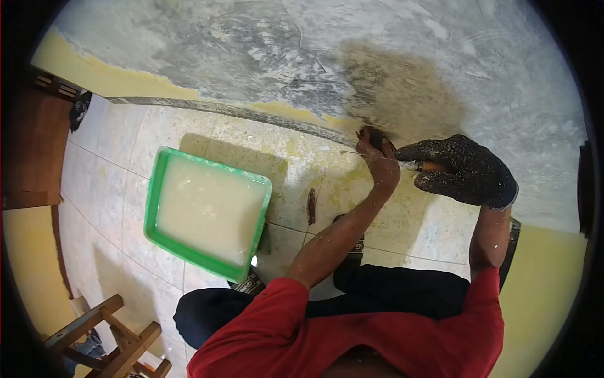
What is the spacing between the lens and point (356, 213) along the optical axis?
14.32 inches

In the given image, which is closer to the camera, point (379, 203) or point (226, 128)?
point (379, 203)

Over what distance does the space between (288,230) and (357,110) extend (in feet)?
1.333

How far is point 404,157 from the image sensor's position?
20.8cm

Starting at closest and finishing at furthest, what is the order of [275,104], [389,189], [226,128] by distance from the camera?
1. [389,189]
2. [275,104]
3. [226,128]

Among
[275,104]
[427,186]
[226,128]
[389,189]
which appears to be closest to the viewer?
[427,186]

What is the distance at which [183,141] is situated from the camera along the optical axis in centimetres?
58.6

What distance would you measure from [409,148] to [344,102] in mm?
169

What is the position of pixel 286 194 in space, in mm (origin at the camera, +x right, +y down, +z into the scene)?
(-35, 16, 593)

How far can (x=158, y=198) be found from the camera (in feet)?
1.658

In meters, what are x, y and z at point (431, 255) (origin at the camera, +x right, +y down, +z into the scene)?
(0.526, 0.260, 0.596)

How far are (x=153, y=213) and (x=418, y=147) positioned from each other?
0.693 meters

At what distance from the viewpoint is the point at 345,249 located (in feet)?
1.133

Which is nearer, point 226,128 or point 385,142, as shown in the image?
point 385,142

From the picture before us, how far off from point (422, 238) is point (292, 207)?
0.499m

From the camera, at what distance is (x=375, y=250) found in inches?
23.70

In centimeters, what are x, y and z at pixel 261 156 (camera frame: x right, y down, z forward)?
(-11.3, -10.4, 58.8)

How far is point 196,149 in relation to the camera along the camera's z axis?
0.587 m

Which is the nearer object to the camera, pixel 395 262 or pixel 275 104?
pixel 275 104

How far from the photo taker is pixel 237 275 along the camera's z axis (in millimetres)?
474

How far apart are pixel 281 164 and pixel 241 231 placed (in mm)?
232

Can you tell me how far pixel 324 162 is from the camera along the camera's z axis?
590 mm

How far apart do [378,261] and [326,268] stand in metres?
0.377
